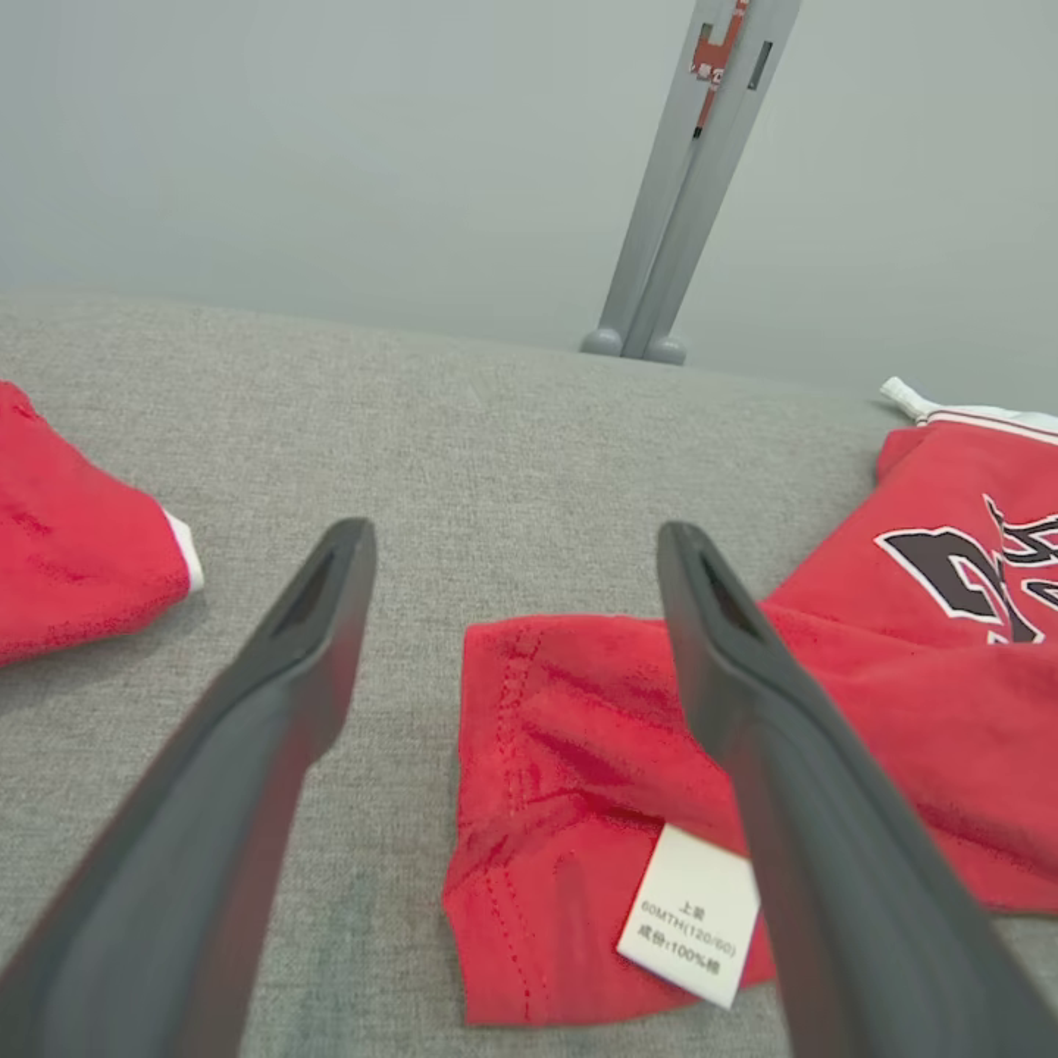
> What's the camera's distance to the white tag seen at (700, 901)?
It's roughly 161 mm from the lens.
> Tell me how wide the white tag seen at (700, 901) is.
Something like 26 mm.
